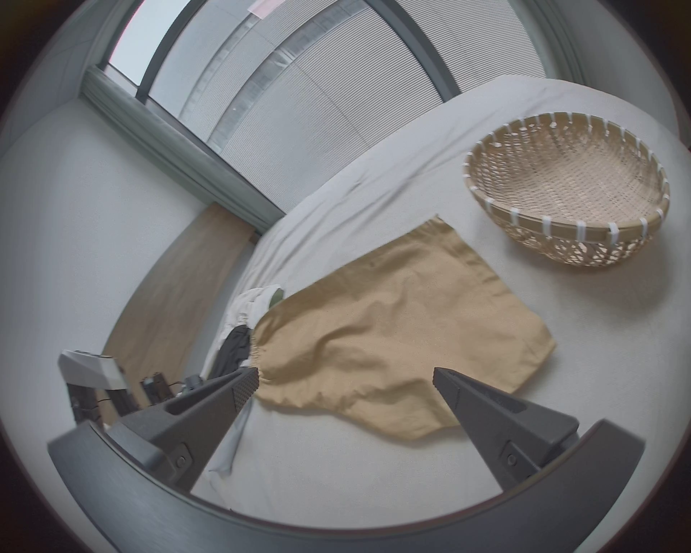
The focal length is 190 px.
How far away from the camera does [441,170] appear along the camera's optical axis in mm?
361

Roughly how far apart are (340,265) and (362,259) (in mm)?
111

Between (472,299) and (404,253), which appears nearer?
(472,299)

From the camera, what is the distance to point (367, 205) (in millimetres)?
491

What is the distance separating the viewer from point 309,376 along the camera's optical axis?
279mm

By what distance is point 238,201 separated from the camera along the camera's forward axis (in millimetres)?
1163

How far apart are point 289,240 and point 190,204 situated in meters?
0.995

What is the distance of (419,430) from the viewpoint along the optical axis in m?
0.144

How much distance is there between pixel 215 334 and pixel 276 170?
1118mm

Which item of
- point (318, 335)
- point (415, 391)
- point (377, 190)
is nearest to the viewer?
point (415, 391)

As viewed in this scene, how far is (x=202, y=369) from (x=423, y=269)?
3.557 ft

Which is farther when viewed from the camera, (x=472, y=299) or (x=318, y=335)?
(x=318, y=335)

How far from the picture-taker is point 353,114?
34.65 inches

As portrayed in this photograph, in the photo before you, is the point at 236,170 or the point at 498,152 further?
the point at 236,170

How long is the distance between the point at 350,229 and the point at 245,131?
1.172 meters

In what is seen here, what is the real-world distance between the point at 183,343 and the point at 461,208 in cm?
117.4

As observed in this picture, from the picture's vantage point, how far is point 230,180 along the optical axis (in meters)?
1.058

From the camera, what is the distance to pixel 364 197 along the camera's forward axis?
53.5cm

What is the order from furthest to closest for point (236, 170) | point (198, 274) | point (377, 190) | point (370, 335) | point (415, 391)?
point (236, 170) > point (198, 274) > point (377, 190) > point (370, 335) > point (415, 391)

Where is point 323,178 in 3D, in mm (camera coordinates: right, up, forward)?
(-147, 671, 1175)

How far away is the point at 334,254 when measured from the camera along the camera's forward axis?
46.2 centimetres

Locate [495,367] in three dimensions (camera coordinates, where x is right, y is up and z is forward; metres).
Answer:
(0.143, -0.086, 0.136)

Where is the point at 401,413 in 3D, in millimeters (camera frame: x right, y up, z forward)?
(59, -142, 163)
